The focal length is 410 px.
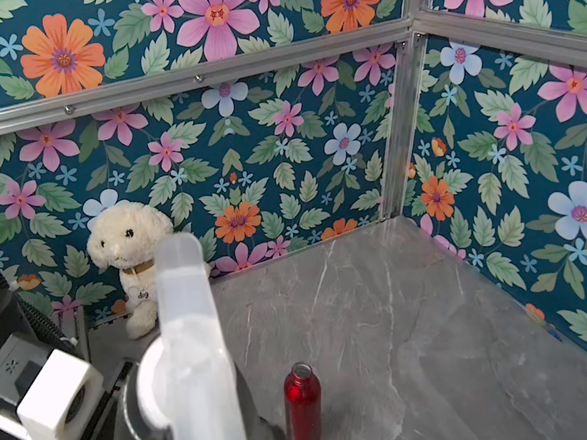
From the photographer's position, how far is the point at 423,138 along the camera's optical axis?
91.1 cm

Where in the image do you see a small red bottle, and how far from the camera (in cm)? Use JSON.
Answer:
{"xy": [303, 406], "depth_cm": 53.5}

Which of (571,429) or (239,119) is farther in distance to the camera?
(239,119)

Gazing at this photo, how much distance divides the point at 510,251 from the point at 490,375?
0.216 m

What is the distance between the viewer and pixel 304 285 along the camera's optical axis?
32.90 inches

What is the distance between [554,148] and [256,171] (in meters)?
0.464

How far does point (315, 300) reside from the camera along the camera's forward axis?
0.804 metres

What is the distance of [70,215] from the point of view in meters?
0.675

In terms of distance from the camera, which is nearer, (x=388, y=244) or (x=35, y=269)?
(x=35, y=269)

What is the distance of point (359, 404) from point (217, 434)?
0.604 m

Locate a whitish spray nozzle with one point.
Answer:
(191, 342)

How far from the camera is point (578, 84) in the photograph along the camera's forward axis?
2.146 feet

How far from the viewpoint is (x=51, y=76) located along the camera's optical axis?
55.9 centimetres

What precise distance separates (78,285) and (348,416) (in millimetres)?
524

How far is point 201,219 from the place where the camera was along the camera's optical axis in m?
0.815

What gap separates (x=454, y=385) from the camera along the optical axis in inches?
26.64

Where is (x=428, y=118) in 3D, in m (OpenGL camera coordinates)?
(0.251, 0.185, -0.886)

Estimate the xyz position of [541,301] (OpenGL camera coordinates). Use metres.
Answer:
(0.391, -0.125, -0.785)

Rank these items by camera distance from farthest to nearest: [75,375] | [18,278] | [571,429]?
[18,278] → [571,429] → [75,375]
